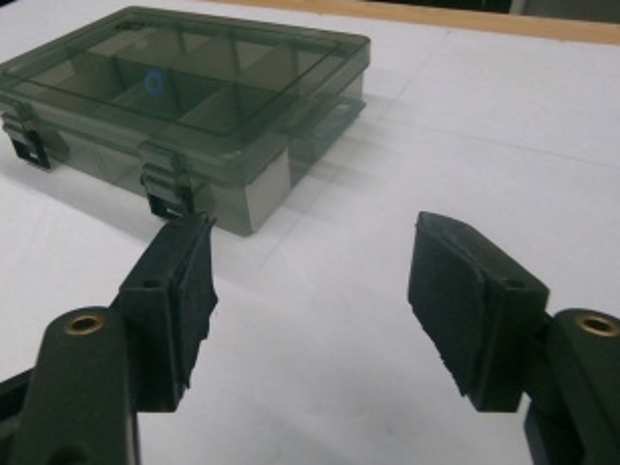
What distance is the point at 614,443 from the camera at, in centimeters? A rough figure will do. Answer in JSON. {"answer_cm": 5}
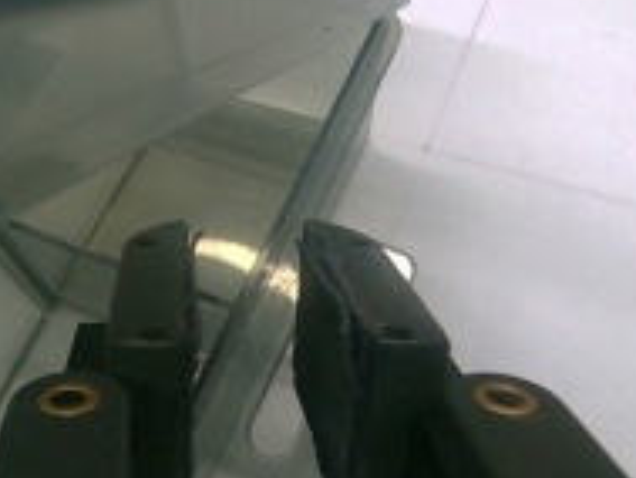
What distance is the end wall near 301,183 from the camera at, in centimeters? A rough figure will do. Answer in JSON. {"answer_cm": 10}
